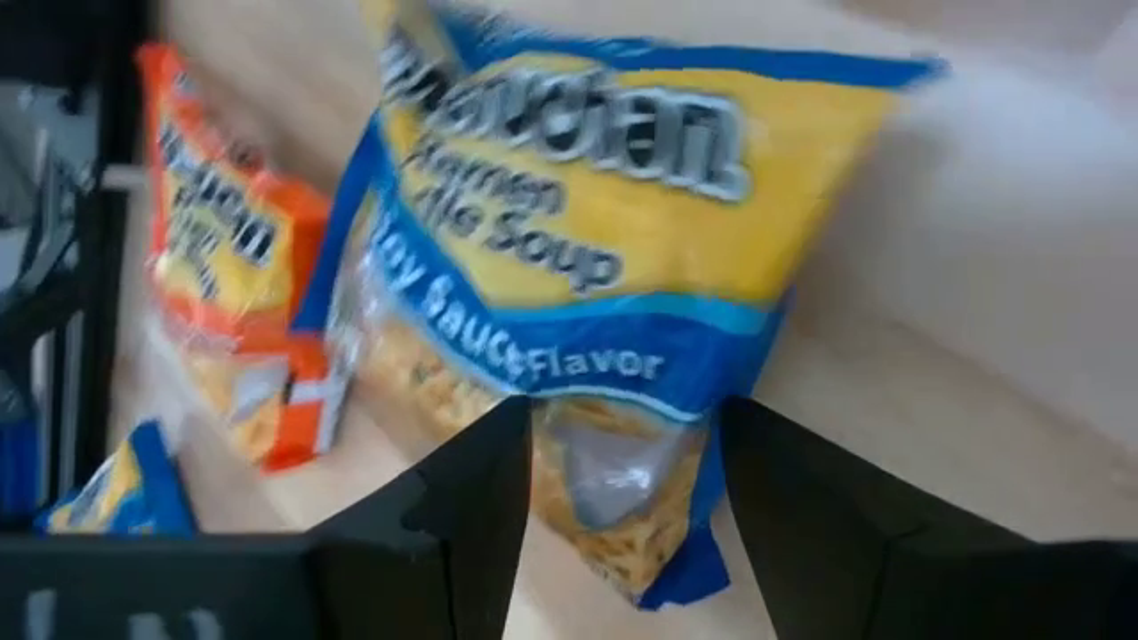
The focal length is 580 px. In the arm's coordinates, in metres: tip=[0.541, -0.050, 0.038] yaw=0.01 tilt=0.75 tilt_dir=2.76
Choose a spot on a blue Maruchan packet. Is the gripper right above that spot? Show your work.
Blue Maruchan packet: pixel (132, 504)
Going straight down, the gripper lands at: (632, 421)
Gap right in the picture ~ -0.331 m
Gap up in the picture ~ -0.106 m
Picture right, in the arm's axes = (cos(yaw), sin(yaw)) = (cos(0.01), sin(0.01)) = (1.000, 0.010)
Picture up, in the arm's axes = (-sin(yaw), cos(yaw)) = (-0.010, 1.000)
Move = gap right * picture right + gap up * picture up = -0.331 * (1.000, 0.010) + (-0.106) * (-0.010, 1.000) = (-0.330, -0.109) m
New position = tip + move = (0.541, -0.050) + (-0.330, -0.109) = (0.211, -0.159) m
Distance to move = sqrt((-0.330)**2 + (-0.109)**2) = 0.348 m
Lined up (within 0.02 m)? 0.348 >= 0.02, so no
